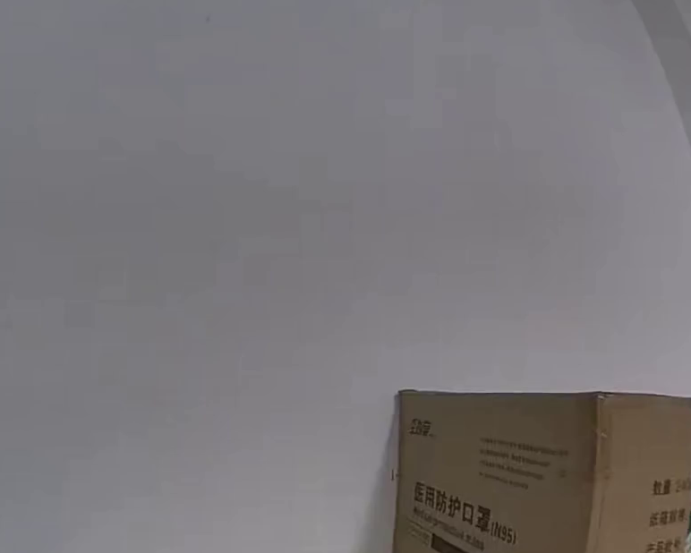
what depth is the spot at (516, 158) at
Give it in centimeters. about 140 cm
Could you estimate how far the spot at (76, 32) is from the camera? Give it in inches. about 44 in
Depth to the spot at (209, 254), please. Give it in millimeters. about 1085 mm
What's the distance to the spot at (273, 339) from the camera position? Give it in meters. about 1.09 m
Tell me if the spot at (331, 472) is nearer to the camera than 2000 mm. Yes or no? yes
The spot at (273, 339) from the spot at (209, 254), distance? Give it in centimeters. about 23 cm
